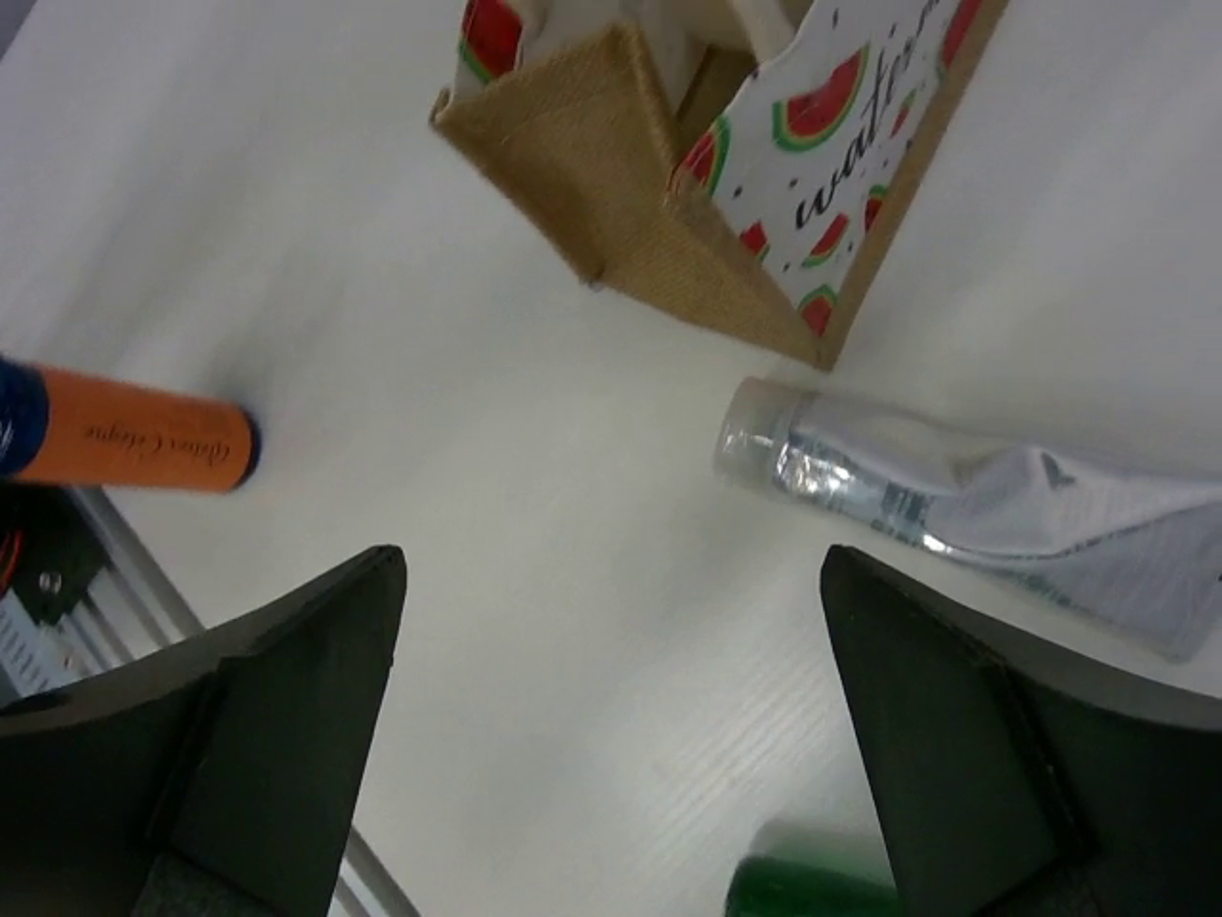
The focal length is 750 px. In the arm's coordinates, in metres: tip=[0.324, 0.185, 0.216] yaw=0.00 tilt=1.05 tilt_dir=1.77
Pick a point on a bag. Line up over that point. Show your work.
Bag: at (694, 180)
Where the gripper would land: (766, 571)
Error right in the image ≈ 0.007 m (measured in the arm's xy plane; from this camera angle, the point appears left of the landing spot)
Error up in the image ≈ 0.107 m
Image right, in the arm's axes = (cos(yaw), sin(yaw)) = (cos(0.00), sin(0.00)) = (1.000, 0.000)
Image up, in the arm's axes = (-sin(yaw), cos(yaw)) = (0.000, 1.000)
Move = error right × image right + error up × image up = 0.007 × (1.000, 0.000) + 0.107 × (0.000, 1.000) = (0.007, 0.107) m
Goal = tip + move = (0.324, 0.185) + (0.007, 0.107) = (0.331, 0.292) m
Length of the move = √(0.007² + 0.107²) = 0.107 m
Lined up already (within 0.02 m)? 0.107 ≥ 0.02, so no
